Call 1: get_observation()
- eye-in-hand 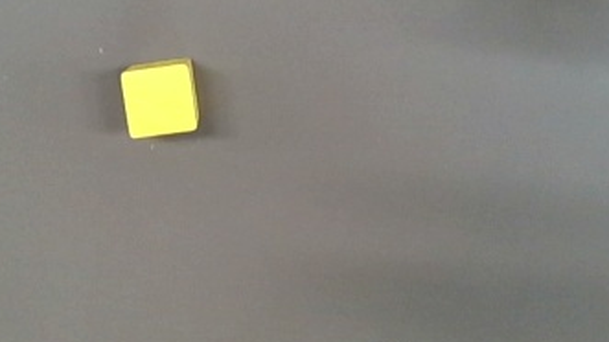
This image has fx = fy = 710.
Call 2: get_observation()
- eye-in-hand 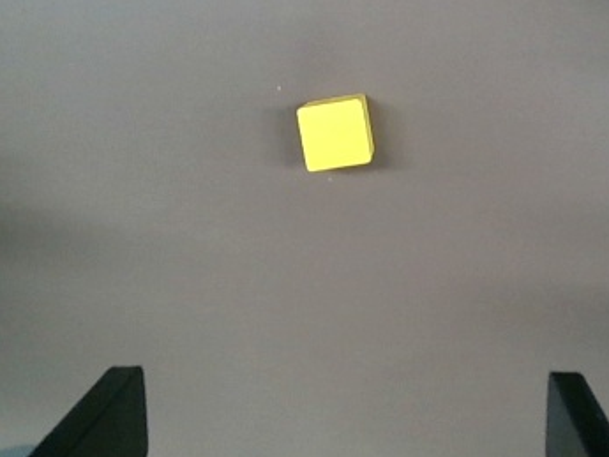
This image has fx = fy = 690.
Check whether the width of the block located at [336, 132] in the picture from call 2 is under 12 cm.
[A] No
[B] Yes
B
